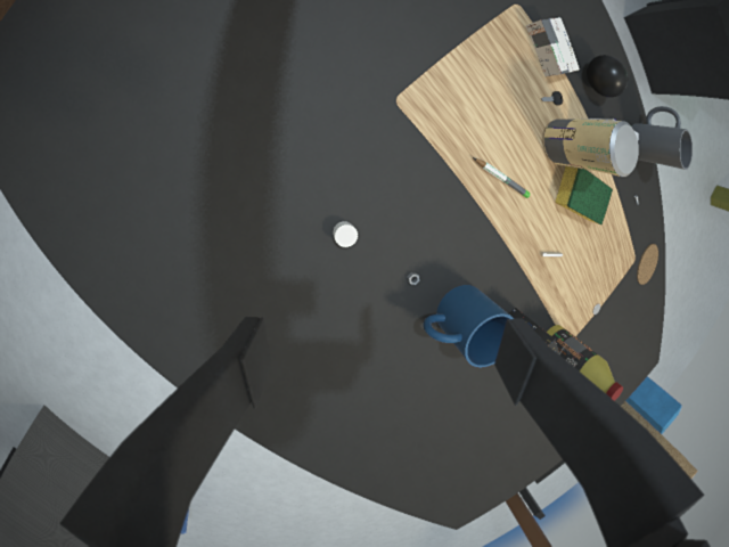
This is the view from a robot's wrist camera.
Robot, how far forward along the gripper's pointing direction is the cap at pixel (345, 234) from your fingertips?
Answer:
23.8 cm
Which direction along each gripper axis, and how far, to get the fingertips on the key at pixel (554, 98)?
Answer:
right: 25.5 cm, up: 15.1 cm, forward: 31.6 cm
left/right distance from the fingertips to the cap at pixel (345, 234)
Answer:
left: 2.6 cm
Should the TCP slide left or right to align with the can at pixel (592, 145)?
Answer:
right
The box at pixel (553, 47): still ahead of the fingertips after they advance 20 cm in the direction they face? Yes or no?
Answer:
yes
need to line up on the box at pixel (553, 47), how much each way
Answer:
right: 23.2 cm, up: 21.5 cm
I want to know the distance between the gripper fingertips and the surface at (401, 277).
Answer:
28.7 cm
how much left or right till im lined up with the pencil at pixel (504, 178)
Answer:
right: 16.9 cm
